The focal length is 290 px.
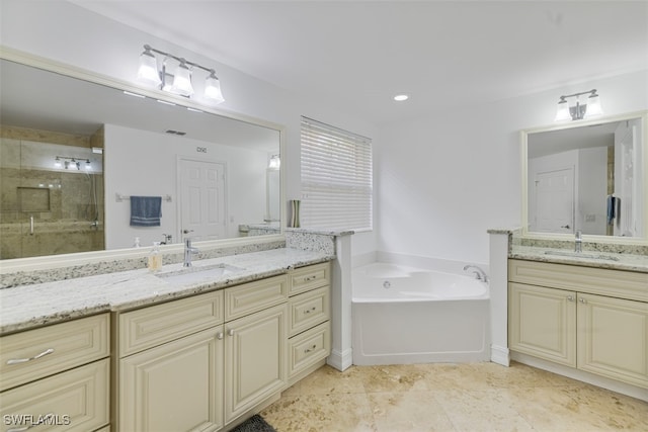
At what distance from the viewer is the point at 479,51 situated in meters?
1.99

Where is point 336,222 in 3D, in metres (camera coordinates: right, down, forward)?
(0.14, 0.07, 3.30)

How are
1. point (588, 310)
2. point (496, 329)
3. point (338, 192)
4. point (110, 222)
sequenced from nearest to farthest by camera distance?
point (110, 222), point (588, 310), point (496, 329), point (338, 192)

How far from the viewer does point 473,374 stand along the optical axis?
7.09 feet

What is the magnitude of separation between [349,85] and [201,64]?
3.94ft

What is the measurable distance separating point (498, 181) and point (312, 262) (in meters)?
2.14

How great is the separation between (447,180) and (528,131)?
852 millimetres

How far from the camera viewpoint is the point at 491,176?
9.66ft

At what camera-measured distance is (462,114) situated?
10.2ft

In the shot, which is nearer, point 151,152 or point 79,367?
point 79,367

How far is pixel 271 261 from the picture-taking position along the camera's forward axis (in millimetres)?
1939

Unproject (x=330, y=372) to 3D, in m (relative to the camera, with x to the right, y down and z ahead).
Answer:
(0.05, 1.19, 2.20)

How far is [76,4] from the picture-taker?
1.51m

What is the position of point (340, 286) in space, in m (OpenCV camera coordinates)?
(0.13, 0.54, 2.20)

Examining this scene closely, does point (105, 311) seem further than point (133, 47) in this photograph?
No

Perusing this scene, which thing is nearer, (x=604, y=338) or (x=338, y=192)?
(x=604, y=338)

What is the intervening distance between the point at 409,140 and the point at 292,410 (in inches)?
118

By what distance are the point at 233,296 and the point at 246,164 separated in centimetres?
116

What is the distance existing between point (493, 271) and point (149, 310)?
2369 mm

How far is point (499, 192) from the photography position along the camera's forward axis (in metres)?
2.90

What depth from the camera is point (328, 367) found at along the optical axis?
7.43 feet

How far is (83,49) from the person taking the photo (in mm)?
1543

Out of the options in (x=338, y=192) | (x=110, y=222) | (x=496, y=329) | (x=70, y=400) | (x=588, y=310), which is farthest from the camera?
(x=338, y=192)
